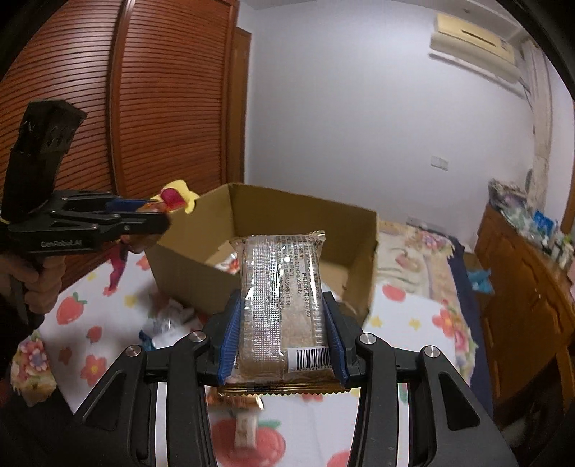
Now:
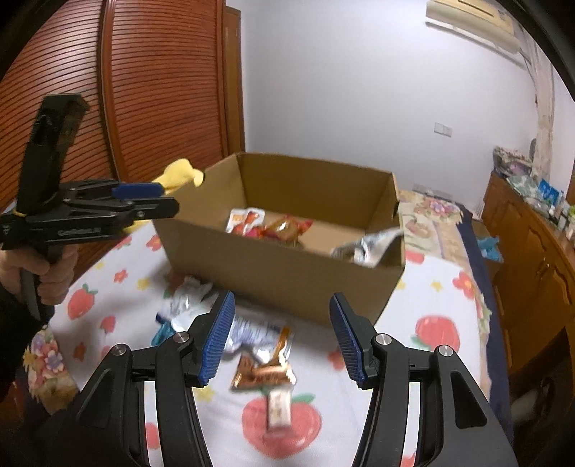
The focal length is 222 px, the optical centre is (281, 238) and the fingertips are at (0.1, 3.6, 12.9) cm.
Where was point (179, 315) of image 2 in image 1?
[161, 334]
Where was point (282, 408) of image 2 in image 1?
[248, 430]
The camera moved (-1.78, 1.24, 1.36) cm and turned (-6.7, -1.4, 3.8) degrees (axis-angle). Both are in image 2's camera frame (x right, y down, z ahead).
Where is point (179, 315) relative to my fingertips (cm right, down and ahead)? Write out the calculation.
In image 1: (161, 334)
Lens distortion: too large to triangulate
Estimated depth ~ 24.2 cm
Right of the camera ~ -12.7 cm
Down from the camera ~ 9.6 cm
From the fingertips = (right, down, depth) - fingertips = (-12.7, 9.6, 24.2) - (0.1, 3.6, 12.9) = (-12.8, 6.0, 11.3) cm
Would the fingertips close on that exact spot? no
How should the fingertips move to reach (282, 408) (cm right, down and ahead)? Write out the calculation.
In image 1: (248, 430)
Lens distortion: too large to triangulate
Estimated depth ~ 16.5 cm
Right of the camera ~ 0.1 cm
Down from the camera ~ 16.2 cm
From the fingertips = (right, down, depth) - fingertips = (0.1, 16.2, 16.5) - (0.1, 3.6, 12.9) = (0.0, 12.6, 3.6) cm
Would the fingertips close on that exact spot? no
